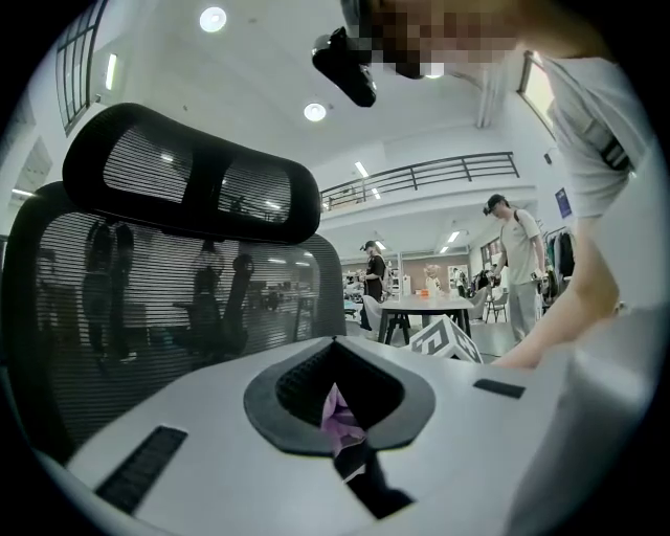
1. I want to know how far the spot at (238, 309) is from the camera.
1: 0.404 meters
2: 0.084 meters
3: 0.184 meters
3
2. Depth to the spot at (275, 329), please.
1: 0.110 meters
2: 0.210 meters
3: 0.058 meters
4: 0.030 meters
2
3. The spot at (385, 312): less than 2.1 meters from camera?
1: No
2: Yes
2
4. I need to know which is nearer the camera, the spot at (294, 143) or the spot at (197, 263).
1: the spot at (197, 263)
2: the spot at (294, 143)
1
5. how about the spot at (300, 244), is it farther than 0.5 meters from the camera
1: No
2: Yes
1
6. Compute the depth of the spot at (433, 187) in camera coordinates.
1: 2.802 meters
2: 4.917 meters
3: 8.630 meters
1
